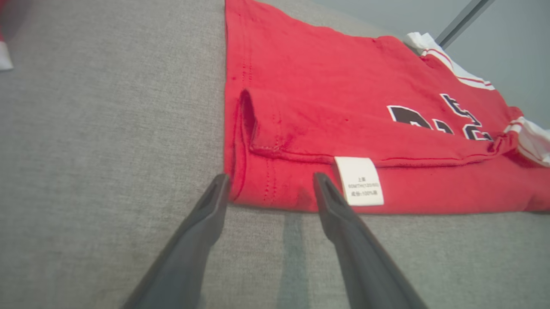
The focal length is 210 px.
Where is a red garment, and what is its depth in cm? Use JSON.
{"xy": [326, 85], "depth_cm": 17.8}
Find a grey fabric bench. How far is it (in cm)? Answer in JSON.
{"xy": [107, 128], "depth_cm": 11.0}
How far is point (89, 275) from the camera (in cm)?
8.5
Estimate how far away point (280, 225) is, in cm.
11.7
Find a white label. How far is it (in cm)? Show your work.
Position in the image: (359, 181)
Opposite edges: (354, 157), (366, 206)
Size in the image = √((366 − 354)² + (206 − 157)²) = 50 px
Physical size ≈ 3.1 cm
Depth = focal length × physical size / size in the image = 210 × 3.1 / 50 = 13.0 cm
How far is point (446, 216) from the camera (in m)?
0.157
